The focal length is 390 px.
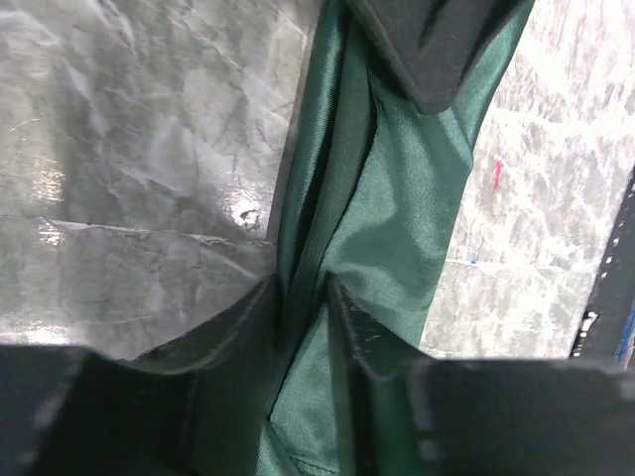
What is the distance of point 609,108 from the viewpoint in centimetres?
22.7

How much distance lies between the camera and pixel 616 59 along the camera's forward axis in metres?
0.219

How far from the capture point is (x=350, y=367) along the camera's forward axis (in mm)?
70

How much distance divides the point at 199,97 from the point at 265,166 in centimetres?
3.1

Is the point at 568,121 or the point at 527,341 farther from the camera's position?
the point at 527,341

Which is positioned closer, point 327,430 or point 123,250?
point 123,250

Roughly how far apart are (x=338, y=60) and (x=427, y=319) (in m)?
0.131

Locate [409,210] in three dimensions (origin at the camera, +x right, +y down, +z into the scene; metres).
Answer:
(0.040, -0.013, 0.168)

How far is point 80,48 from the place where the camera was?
10.8 centimetres

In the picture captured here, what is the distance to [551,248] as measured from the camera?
9.23 inches

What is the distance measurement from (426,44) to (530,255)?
0.160 metres

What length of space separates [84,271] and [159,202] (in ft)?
0.103

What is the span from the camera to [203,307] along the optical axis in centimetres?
14.3

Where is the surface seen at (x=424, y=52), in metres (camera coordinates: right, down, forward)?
(0.033, -0.058, 0.118)

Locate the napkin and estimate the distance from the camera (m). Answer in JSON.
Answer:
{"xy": [417, 198], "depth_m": 0.167}

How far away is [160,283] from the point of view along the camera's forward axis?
0.438 feet

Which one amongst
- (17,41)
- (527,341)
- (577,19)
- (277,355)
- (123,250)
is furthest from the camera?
(527,341)

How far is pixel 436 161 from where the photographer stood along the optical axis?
0.544 feet
